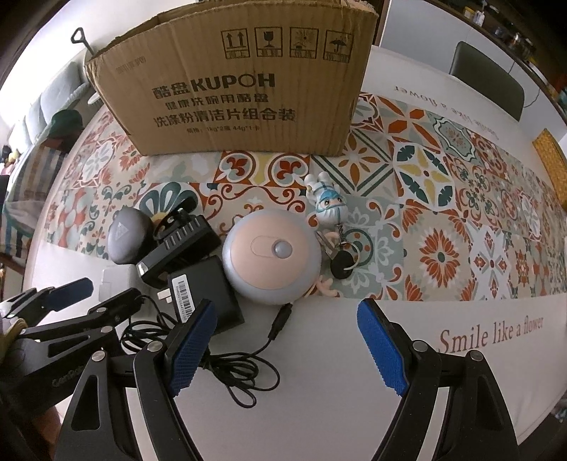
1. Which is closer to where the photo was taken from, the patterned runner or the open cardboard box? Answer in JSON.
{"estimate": "open cardboard box"}
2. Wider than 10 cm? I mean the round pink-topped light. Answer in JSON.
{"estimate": false}
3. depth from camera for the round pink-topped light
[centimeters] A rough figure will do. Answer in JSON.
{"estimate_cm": 14}
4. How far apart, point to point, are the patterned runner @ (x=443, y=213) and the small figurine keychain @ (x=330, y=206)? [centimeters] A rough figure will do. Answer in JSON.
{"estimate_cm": 14}
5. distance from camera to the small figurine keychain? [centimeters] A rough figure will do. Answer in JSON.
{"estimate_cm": 16}
